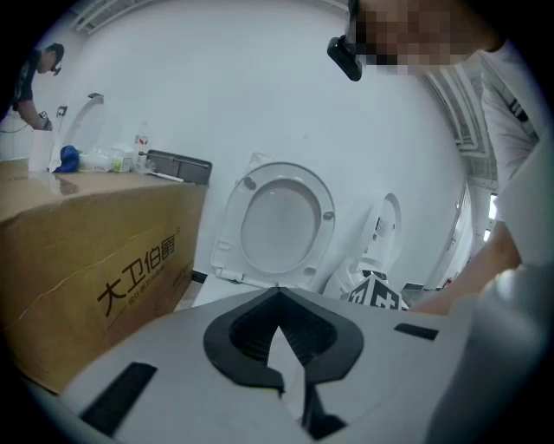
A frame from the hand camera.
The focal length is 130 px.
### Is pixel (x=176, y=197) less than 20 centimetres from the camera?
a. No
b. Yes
a

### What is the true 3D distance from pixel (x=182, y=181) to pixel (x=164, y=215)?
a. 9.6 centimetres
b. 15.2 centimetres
b

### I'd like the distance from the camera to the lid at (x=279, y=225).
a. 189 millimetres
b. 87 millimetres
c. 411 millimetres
c

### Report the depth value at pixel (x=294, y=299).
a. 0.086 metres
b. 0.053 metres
a

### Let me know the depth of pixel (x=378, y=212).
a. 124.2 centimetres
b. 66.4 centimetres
b

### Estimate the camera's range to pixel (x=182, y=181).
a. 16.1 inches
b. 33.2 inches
a

